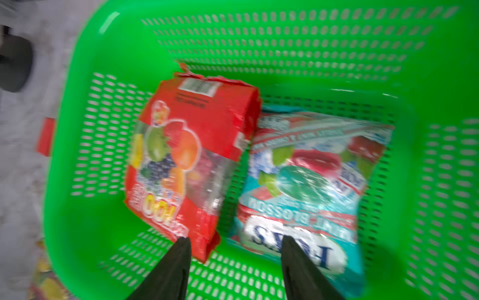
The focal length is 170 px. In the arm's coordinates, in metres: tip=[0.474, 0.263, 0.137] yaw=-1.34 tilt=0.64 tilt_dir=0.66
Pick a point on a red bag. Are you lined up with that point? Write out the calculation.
Red bag: pixel (197, 125)
Going straight down, the gripper lands at: (260, 212)
Offset right in the image: about -0.054 m
Offset up in the image: about 0.079 m
Image right, in the arm's axes = (cos(yaw), sin(yaw)) = (cos(-1.34), sin(-1.34)) = (0.229, -0.973)
Image up, in the arm's axes = (-sin(yaw), cos(yaw)) = (0.973, 0.229)
Move = offset right * image right + offset up * image up = -0.054 * (0.229, -0.973) + 0.079 * (0.973, 0.229) = (0.065, 0.071) m
New position = tip + move = (0.474, 0.263) + (0.065, 0.071) = (0.539, 0.334) m
Length of the move = sqrt(0.065^2 + 0.071^2) = 0.096 m
Lined up (within 0.02 m)? 0.096 >= 0.02, so no
